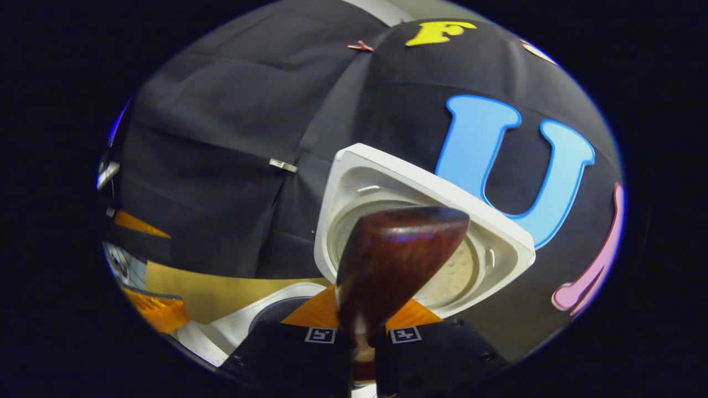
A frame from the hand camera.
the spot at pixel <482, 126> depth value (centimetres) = 22.0
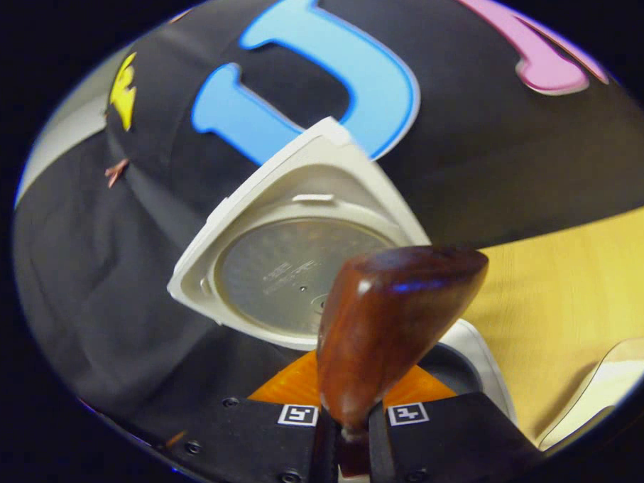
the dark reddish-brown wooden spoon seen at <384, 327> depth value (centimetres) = 4.8
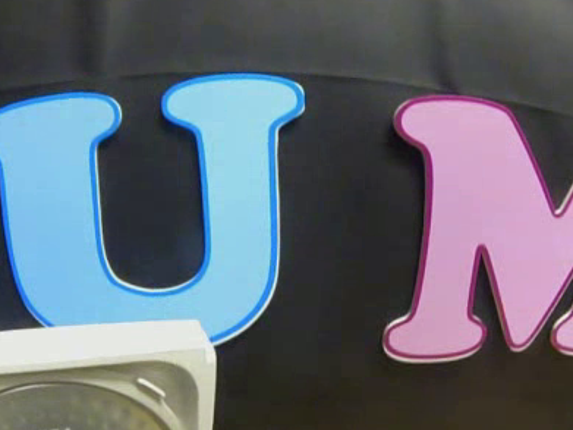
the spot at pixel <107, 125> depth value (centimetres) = 43.5
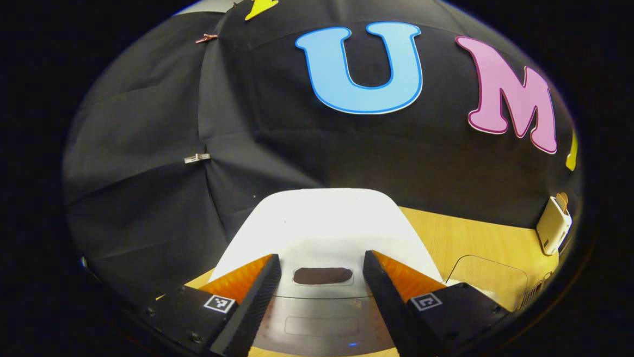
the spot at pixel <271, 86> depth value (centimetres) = 47.5
